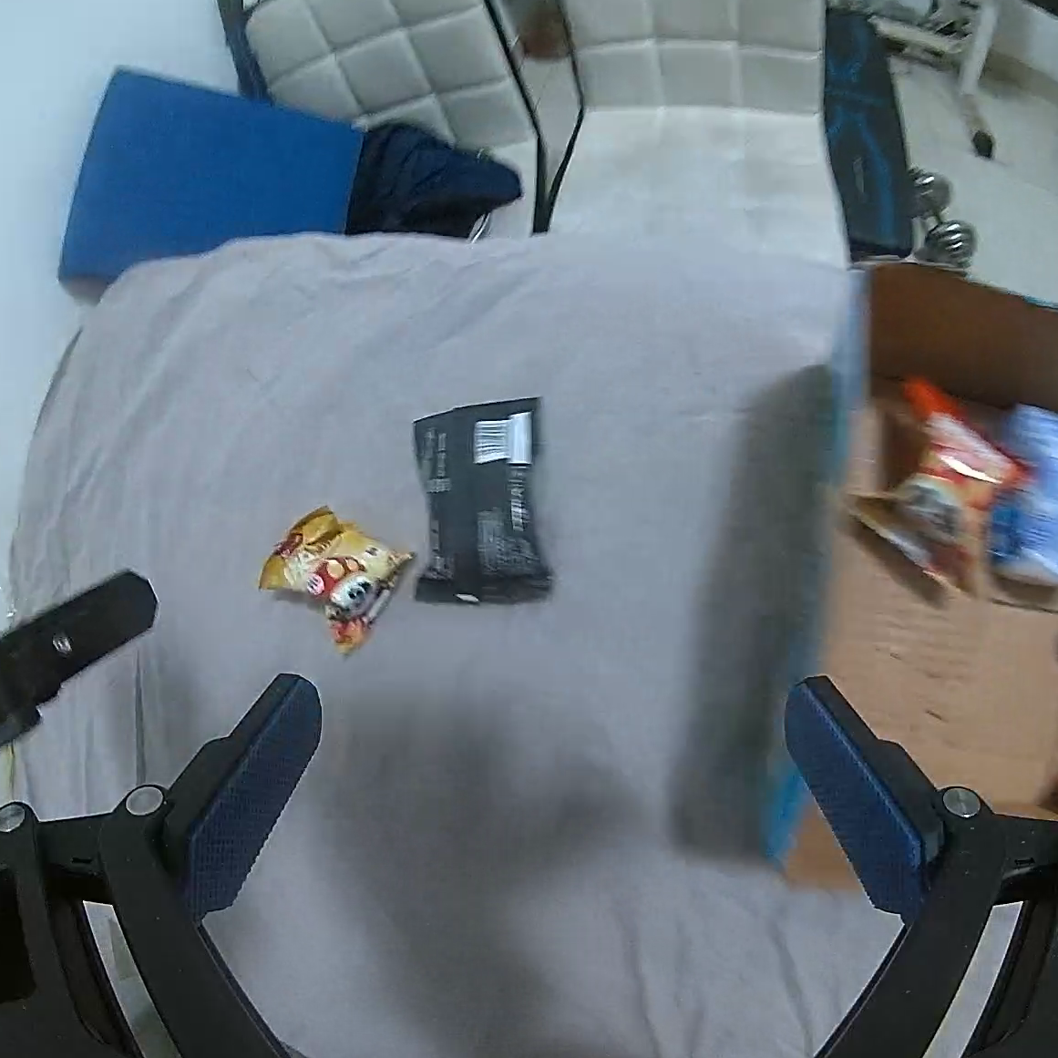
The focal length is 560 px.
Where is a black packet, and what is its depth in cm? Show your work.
Location: (485, 503)
Edges: (479, 404), (484, 603)
Size in the image = sqrt((484 - 479)^2 + (603 - 404)^2) = 199 px
Real size: about 12.3 cm
Depth = focal length * real size / size in the image = 560 * 12.3 / 199 = 34.6 cm
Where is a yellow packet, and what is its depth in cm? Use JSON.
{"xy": [333, 573], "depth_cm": 31.6}
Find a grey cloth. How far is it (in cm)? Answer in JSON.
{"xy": [374, 339], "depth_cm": 38.2}
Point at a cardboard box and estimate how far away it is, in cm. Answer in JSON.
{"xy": [1011, 631], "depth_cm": 24.6}
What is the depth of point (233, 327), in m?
0.422
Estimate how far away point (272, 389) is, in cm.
39.8
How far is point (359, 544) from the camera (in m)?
0.330
